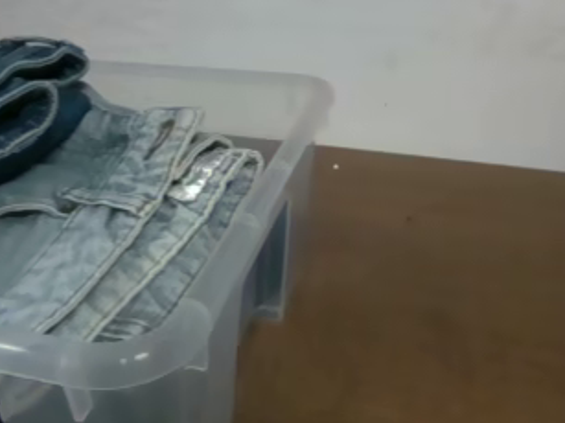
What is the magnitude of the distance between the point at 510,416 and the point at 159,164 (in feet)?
0.747

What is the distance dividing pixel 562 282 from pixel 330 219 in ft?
0.592

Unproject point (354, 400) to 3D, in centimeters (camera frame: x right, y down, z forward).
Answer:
(3.9, 10.2, 32.5)

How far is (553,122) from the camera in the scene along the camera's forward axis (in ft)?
1.836

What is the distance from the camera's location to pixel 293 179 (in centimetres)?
28.8

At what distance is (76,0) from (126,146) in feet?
1.278

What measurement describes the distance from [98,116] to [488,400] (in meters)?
0.277

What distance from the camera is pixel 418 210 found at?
1.666 feet

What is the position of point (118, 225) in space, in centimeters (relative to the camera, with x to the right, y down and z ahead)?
(-7.6, 0.6, 28.0)

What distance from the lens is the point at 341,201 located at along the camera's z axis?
525 millimetres

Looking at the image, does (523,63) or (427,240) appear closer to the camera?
(427,240)

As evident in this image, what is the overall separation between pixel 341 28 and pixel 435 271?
0.269 metres

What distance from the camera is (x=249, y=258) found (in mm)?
216

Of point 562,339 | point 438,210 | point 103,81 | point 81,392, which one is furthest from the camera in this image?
point 438,210

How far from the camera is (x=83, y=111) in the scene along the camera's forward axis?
1.161 feet

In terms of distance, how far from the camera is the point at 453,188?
0.546 m

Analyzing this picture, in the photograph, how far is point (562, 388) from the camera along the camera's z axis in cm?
33.1

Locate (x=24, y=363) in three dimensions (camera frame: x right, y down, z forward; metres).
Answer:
(-0.070, 0.042, 0.164)

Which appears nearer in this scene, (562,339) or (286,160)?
(286,160)

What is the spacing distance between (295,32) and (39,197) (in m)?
0.363

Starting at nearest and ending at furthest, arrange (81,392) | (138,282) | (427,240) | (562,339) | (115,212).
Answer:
(81,392) → (138,282) → (115,212) → (562,339) → (427,240)

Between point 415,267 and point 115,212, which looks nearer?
point 115,212

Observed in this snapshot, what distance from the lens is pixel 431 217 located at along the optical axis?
1.635 feet
